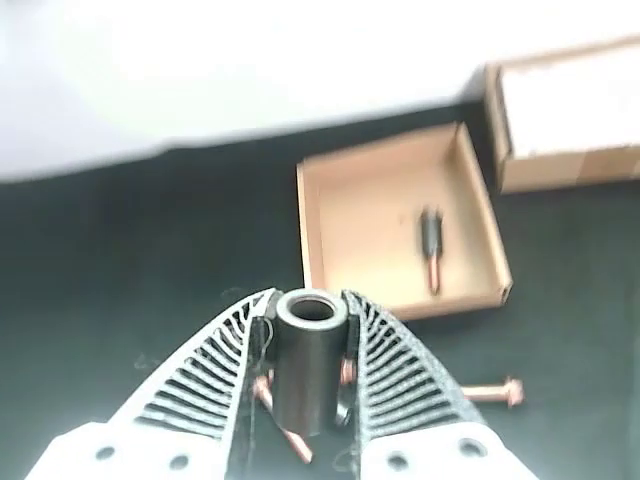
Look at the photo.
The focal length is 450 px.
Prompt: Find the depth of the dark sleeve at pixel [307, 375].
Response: ~12.3 centimeters.

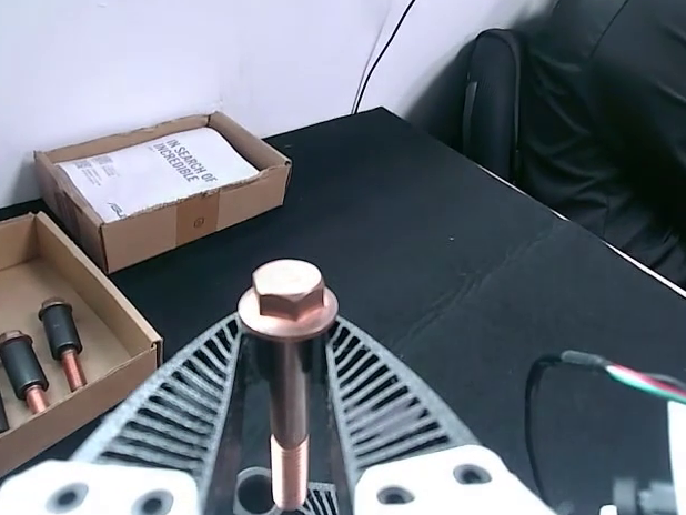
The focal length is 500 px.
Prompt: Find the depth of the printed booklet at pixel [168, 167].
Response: ~43.7 centimeters.

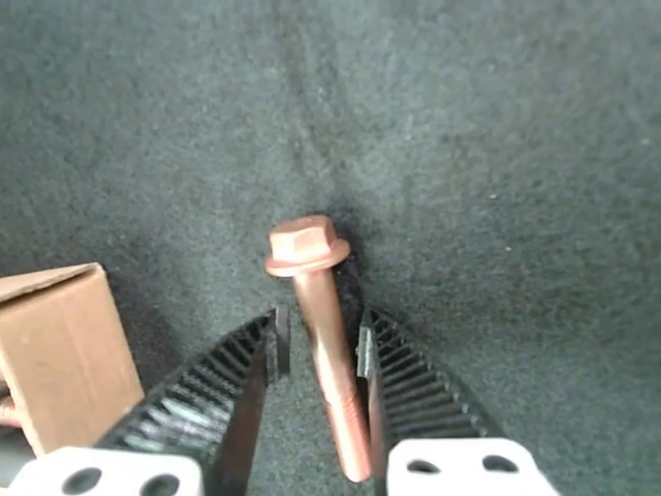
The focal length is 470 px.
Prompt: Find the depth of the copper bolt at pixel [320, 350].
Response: ~14.1 centimeters.

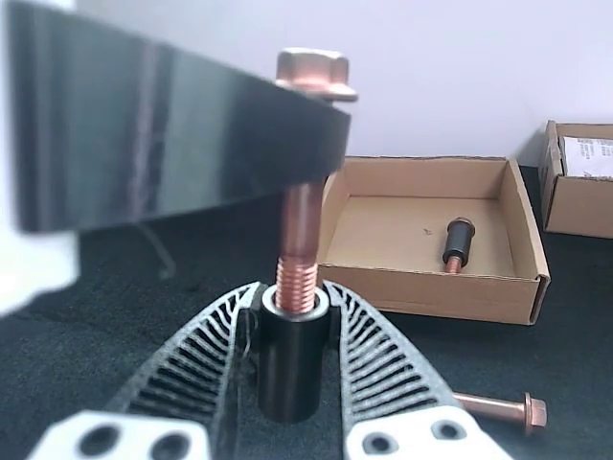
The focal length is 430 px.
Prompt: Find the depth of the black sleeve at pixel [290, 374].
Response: ~12.1 centimeters.

